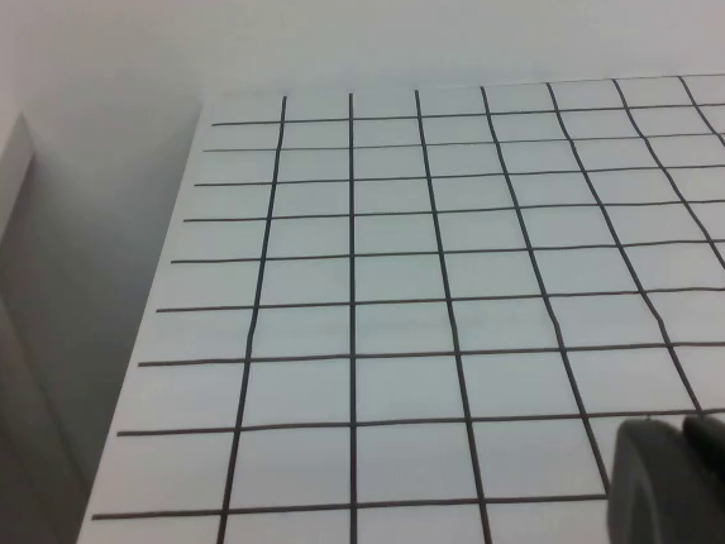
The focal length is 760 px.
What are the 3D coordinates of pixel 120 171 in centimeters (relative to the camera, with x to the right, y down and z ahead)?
(-18.1, -7.5, 57.9)

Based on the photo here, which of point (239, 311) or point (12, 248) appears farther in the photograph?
point (12, 248)

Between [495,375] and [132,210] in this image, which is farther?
[132,210]

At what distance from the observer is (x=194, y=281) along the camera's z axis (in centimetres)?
41.9

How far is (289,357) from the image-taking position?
37.5 cm

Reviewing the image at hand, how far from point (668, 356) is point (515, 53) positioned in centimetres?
25.1

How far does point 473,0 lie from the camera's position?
507 mm

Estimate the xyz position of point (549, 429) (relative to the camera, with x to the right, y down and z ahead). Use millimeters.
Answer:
(84, 71, 344)

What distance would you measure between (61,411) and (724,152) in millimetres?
604

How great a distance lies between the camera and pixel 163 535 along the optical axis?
300mm

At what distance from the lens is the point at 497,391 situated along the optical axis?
0.360 metres

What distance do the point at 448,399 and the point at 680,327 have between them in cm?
13.3

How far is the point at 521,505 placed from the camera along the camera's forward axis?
0.311 m

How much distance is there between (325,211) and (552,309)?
15.0 centimetres

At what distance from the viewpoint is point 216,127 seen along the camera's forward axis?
53.4cm

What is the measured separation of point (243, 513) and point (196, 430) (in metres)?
0.048

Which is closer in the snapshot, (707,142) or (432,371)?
(432,371)

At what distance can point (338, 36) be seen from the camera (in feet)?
1.704

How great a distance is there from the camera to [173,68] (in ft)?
1.752

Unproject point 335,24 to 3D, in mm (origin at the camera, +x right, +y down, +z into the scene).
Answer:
(-18, -165, 514)

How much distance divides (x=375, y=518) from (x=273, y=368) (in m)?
0.094
